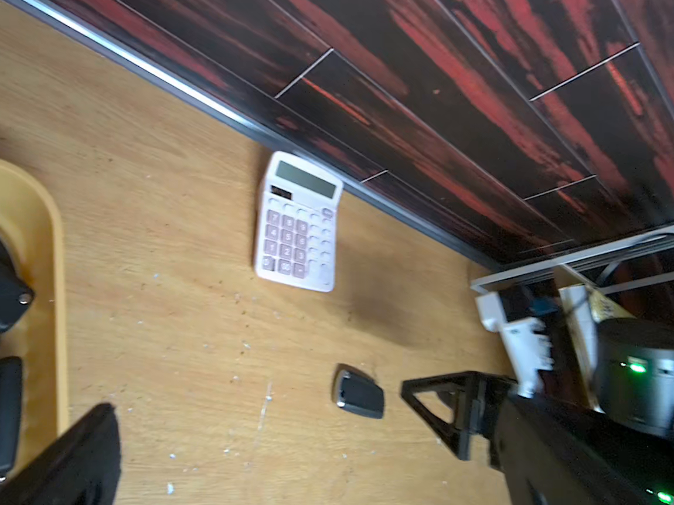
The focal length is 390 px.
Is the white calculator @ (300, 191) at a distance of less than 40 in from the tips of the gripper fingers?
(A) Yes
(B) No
(A)
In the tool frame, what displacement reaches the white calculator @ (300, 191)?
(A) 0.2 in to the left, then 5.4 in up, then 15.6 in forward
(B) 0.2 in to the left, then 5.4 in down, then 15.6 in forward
(B)
